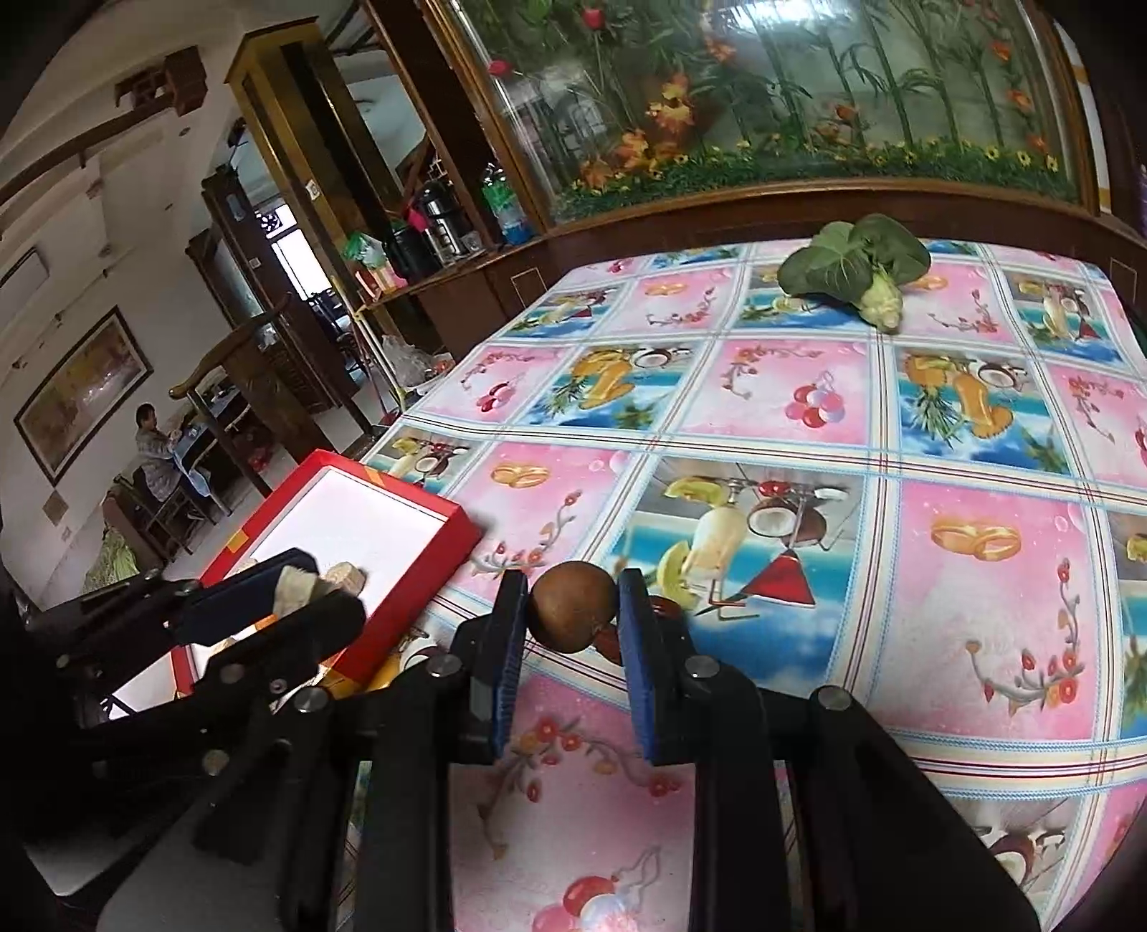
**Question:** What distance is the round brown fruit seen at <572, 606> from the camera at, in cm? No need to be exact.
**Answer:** Looks like 11 centimetres.

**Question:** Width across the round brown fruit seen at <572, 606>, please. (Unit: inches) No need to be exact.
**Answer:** I'd estimate 1 inch.

